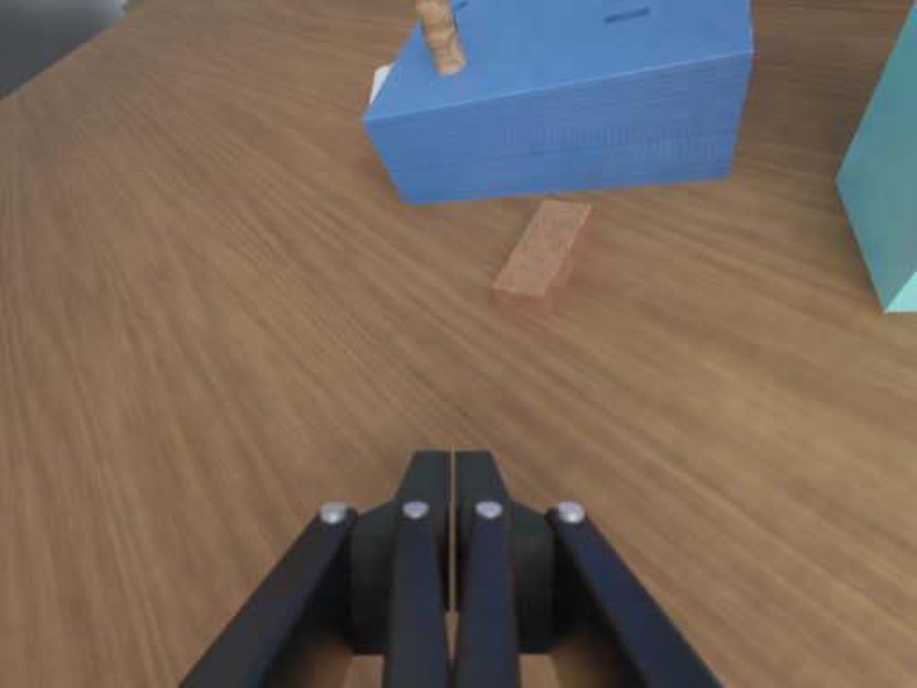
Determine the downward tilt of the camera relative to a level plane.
53°

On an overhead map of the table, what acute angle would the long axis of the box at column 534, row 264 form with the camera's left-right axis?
60°

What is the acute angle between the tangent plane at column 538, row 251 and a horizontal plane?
0°

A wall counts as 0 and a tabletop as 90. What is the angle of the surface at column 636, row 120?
0°

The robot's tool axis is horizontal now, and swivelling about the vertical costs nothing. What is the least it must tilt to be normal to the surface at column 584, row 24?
90°

